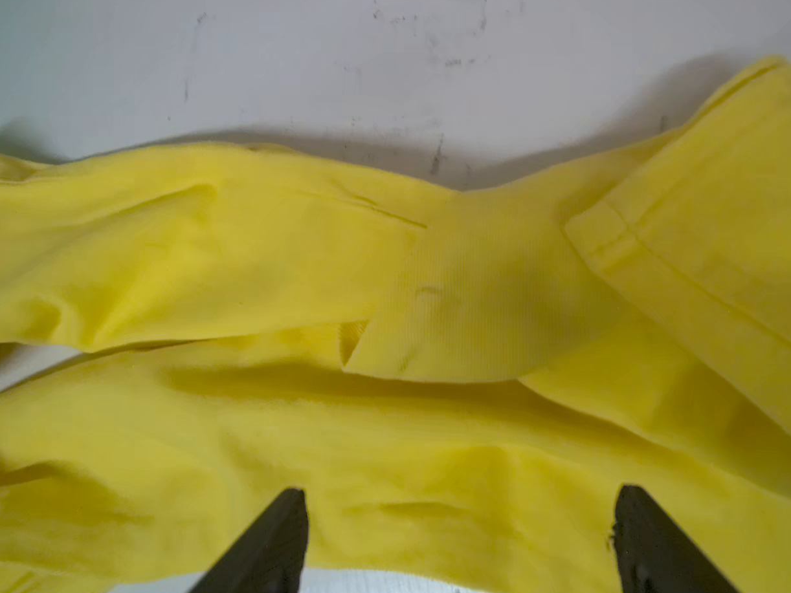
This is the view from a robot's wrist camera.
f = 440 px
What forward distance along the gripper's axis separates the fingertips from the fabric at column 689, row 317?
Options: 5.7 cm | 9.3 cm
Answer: 5.7 cm
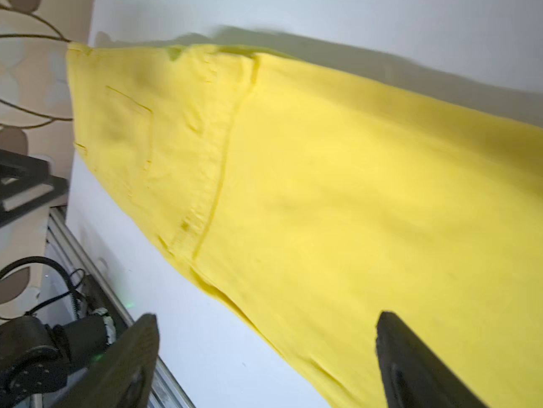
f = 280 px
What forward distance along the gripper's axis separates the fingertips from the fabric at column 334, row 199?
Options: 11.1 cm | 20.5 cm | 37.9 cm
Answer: 11.1 cm
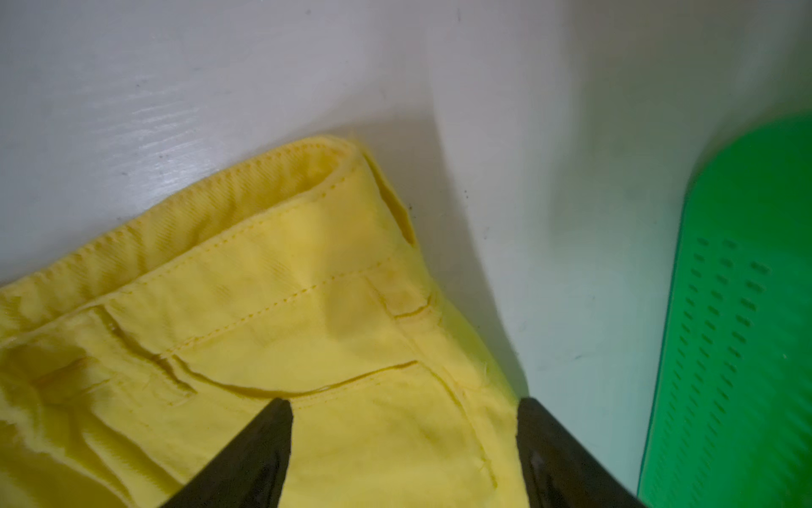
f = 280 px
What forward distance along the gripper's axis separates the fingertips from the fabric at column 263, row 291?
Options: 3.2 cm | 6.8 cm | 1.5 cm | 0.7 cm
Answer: 3.2 cm
